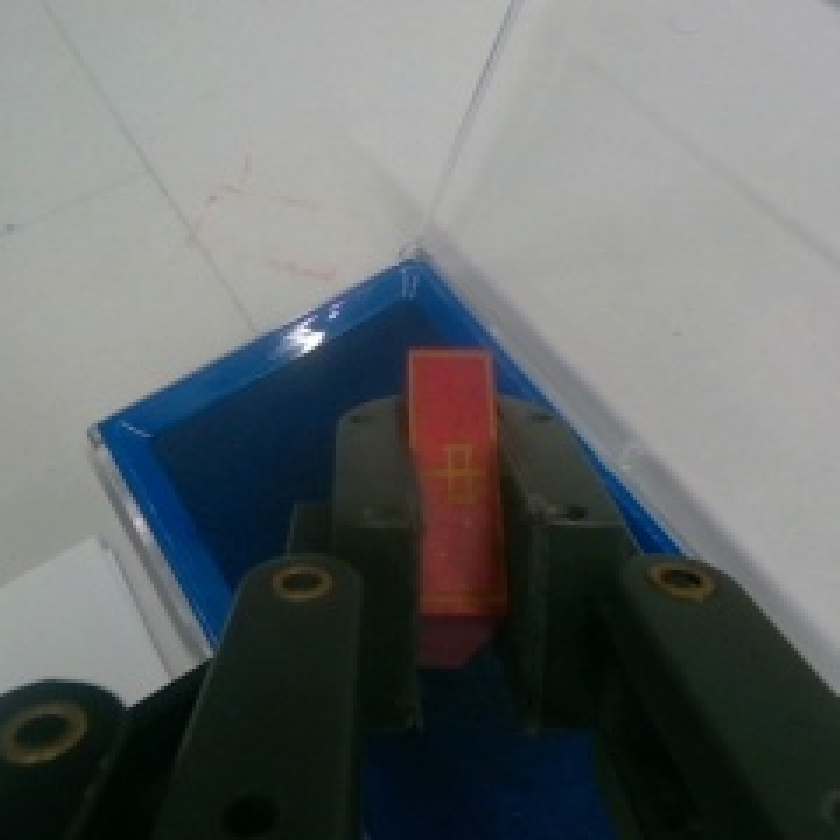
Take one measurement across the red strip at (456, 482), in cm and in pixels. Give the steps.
Actual size ≈ 4.0 cm
Edges: (450, 353), (465, 657)
Apparent size = √((465 - 450)² + (657 - 353)²) = 304 px
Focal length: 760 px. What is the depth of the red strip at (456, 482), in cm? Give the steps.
Depth = focal length × actual size / apparent size = 760 × 4.0 / 304 = 10.0 cm
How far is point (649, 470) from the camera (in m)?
0.169
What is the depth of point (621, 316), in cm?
18.9
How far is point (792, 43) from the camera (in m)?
0.236
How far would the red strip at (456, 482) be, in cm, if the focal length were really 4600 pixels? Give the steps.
Depth = focal length × actual size / apparent size = 4600 × 4.0 / 304 = 60.5 cm
